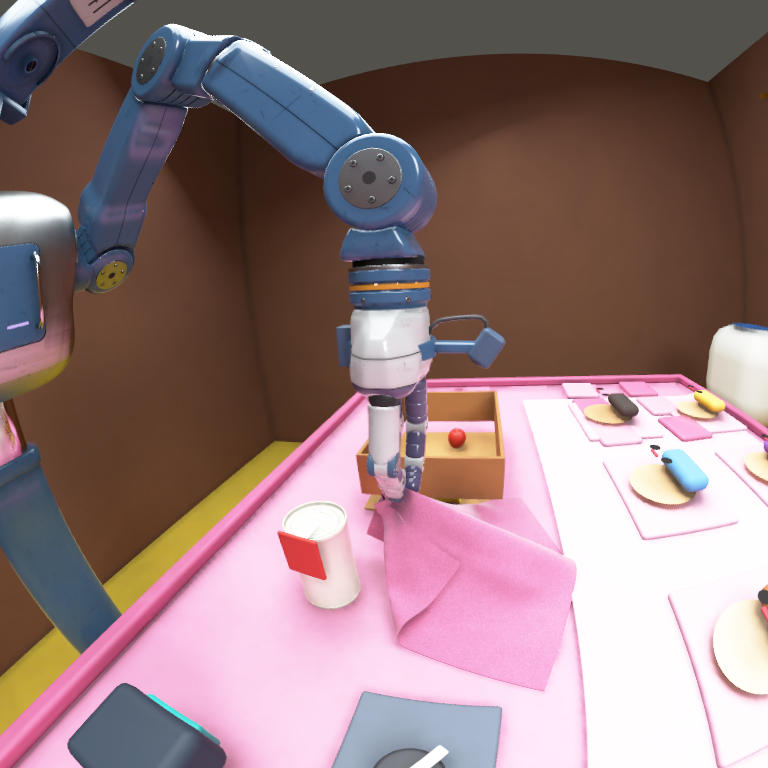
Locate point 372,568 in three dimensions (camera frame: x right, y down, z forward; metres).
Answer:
(-0.012, 0.188, 0.322)

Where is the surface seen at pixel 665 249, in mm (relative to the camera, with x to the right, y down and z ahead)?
(1674, -800, 1486)

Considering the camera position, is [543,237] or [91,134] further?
[543,237]

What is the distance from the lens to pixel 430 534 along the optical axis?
0.275m

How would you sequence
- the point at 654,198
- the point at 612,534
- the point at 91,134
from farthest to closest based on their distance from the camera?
the point at 654,198 > the point at 91,134 > the point at 612,534

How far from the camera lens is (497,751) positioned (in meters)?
0.120

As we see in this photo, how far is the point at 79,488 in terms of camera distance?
1.034 meters

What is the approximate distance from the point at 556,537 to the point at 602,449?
0.748 ft

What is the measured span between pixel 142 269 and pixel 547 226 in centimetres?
217.2

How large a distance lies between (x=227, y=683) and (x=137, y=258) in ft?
5.972

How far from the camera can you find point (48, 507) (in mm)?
388

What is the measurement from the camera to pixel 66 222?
0.932ft

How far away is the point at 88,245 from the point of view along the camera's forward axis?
1.167ft

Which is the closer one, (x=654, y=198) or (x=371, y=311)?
(x=371, y=311)

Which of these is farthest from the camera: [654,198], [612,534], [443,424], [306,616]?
[654,198]

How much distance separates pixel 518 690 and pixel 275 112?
0.461 meters

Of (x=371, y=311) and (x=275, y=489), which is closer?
(x=371, y=311)

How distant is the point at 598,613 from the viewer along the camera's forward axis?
21.1 cm

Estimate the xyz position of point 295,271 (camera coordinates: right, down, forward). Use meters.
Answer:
(-0.578, -0.735, 2.146)

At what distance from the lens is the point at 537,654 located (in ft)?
0.635

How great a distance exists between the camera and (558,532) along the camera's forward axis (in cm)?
33.0

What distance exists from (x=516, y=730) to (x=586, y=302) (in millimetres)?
2048

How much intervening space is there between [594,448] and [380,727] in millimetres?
490
